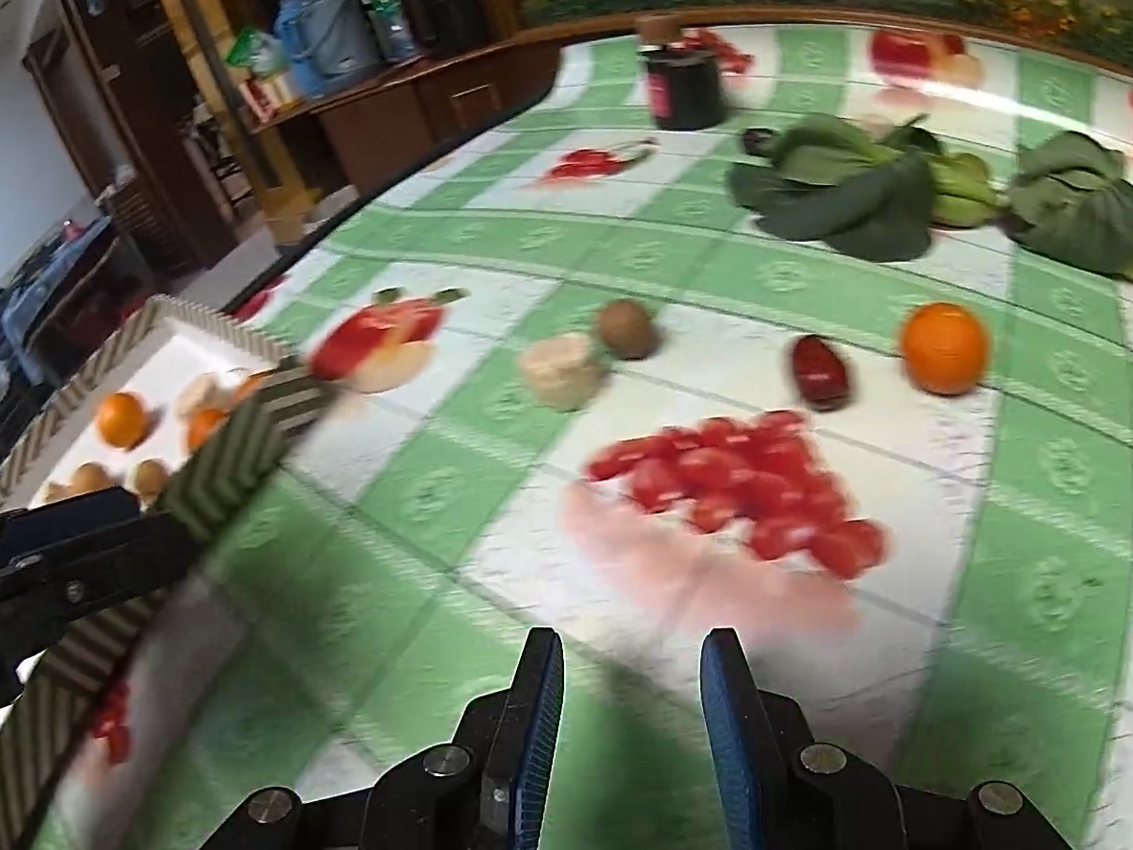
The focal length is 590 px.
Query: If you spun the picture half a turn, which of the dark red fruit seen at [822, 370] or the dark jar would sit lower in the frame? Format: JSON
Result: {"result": "the dark jar"}
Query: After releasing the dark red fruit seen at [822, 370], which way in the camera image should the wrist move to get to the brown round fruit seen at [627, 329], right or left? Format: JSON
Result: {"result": "left"}
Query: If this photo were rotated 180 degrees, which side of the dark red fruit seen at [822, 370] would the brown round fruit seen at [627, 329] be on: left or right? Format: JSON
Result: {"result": "right"}
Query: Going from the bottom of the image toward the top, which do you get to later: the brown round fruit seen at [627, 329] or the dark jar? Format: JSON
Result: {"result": "the dark jar"}
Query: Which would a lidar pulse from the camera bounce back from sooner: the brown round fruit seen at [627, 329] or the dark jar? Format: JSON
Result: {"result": "the brown round fruit"}
